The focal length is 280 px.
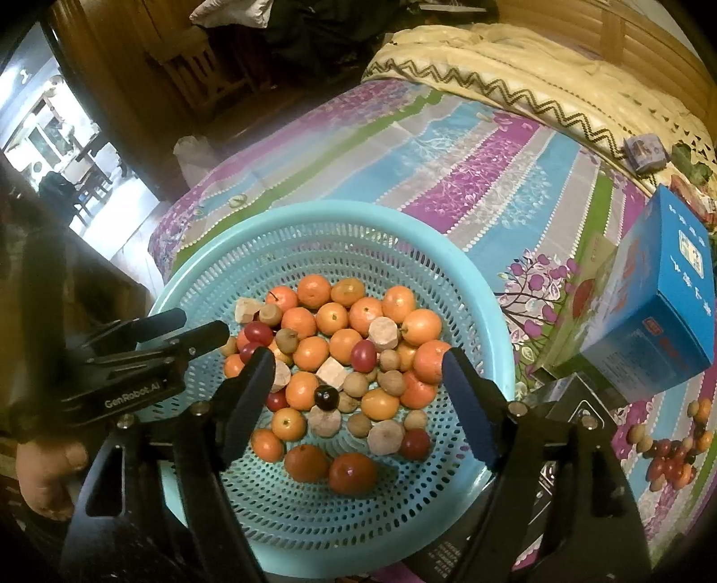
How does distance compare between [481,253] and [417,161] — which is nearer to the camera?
[481,253]

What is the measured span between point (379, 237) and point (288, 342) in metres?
0.14

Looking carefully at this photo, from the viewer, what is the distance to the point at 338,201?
288 mm

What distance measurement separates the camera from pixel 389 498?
0.596 ft

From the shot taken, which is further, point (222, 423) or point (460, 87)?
point (460, 87)

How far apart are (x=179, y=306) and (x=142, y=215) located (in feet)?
6.65

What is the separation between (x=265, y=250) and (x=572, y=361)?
0.34m

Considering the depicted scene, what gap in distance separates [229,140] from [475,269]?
1002mm

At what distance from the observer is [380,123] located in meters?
0.52

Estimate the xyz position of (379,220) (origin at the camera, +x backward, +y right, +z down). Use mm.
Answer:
(-270, 26, -65)

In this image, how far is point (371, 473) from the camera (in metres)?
0.21

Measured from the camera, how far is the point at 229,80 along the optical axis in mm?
954

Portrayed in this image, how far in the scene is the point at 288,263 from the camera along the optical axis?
0.33 metres

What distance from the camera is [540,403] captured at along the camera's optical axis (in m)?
0.17

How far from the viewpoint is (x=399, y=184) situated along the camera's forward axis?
420 millimetres

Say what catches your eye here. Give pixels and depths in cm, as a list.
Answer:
- turquoise basket (488, 314): 19.4 cm
- fruits (340, 354): 27.8 cm

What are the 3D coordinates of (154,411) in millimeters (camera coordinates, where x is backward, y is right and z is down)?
(-202, -200, 127)

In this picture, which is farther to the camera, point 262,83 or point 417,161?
point 262,83
